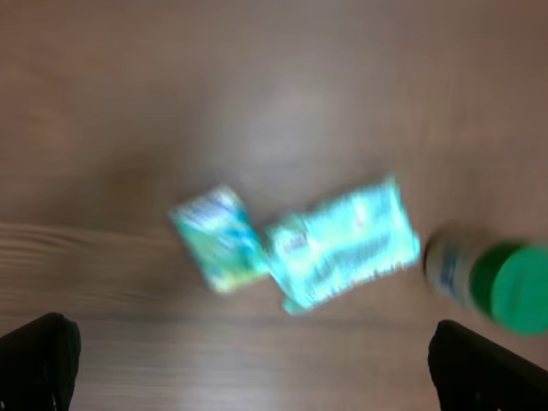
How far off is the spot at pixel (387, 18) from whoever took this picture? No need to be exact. 32 cm
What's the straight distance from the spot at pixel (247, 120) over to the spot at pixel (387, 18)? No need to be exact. 15 cm
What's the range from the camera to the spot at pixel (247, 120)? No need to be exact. 31 cm
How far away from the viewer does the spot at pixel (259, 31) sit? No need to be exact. 30 cm
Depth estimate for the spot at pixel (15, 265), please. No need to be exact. 29 cm
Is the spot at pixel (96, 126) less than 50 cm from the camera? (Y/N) Y
